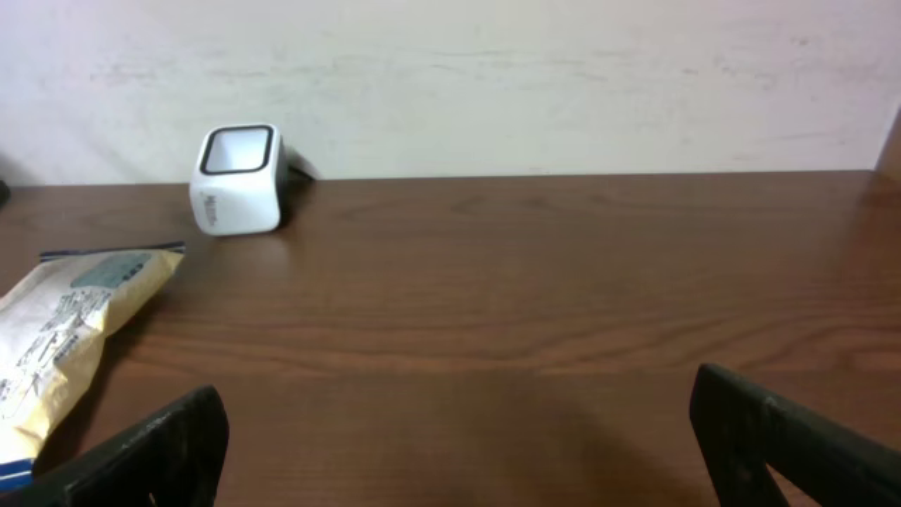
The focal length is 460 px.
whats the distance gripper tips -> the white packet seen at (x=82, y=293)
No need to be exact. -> The white packet seen at (x=82, y=293) is 14 in away.
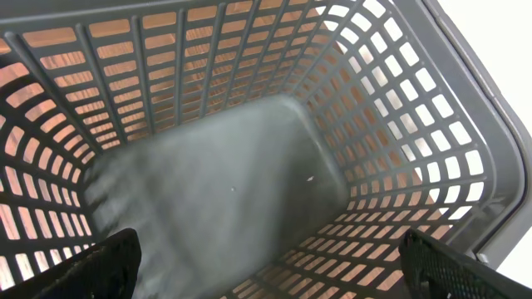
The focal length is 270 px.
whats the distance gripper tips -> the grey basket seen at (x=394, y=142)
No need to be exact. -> The grey basket seen at (x=394, y=142) is 13 in away.
